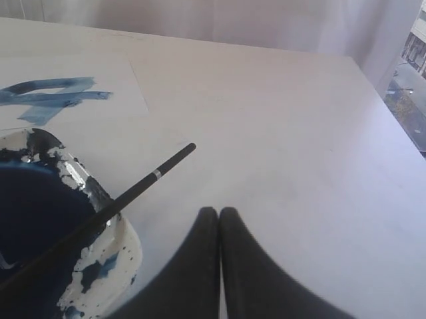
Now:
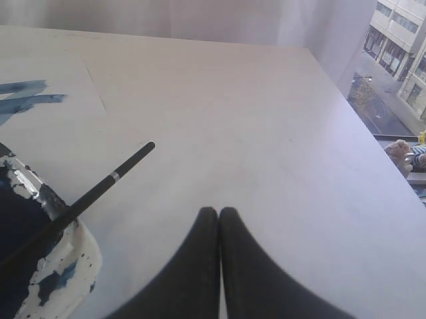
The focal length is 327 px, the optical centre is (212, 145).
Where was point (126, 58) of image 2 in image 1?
[169, 59]
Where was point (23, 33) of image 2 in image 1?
[74, 31]
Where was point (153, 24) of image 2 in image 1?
[196, 27]
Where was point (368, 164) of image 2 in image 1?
[414, 180]
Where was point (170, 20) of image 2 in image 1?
[213, 24]
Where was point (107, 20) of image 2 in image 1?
[152, 21]
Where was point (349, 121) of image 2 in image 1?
[394, 134]
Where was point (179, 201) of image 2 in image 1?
[218, 203]
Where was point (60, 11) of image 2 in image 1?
[109, 12]
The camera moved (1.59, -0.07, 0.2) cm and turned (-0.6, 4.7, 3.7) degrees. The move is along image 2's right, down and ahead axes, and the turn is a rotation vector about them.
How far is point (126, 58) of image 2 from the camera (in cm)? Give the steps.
Same point in image 1: (169, 59)
Lens distortion: small
Without the rotation = (169, 59) rotated by (0.6, -4.7, -3.7) degrees = (135, 58)
Disparity in x = 135 − 126 = 9 px, too small to triangulate
Depth ≈ 60.1 cm
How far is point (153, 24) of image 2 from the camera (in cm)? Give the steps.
Same point in image 1: (196, 27)
Lens distortion: small
Without the rotation = (196, 27) rotated by (0.6, -4.7, -3.7) degrees = (161, 24)
Disparity in x = 161 − 153 = 8 px, too small to triangulate
Depth ≈ 71.1 cm
